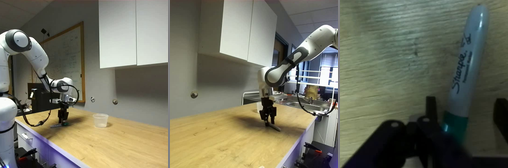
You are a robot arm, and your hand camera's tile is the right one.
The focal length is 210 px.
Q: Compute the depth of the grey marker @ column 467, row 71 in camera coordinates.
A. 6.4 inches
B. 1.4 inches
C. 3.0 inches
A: A.
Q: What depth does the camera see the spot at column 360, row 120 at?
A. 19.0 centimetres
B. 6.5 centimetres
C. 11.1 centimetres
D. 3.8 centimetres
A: A.
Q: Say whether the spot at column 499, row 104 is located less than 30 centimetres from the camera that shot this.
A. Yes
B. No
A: A.
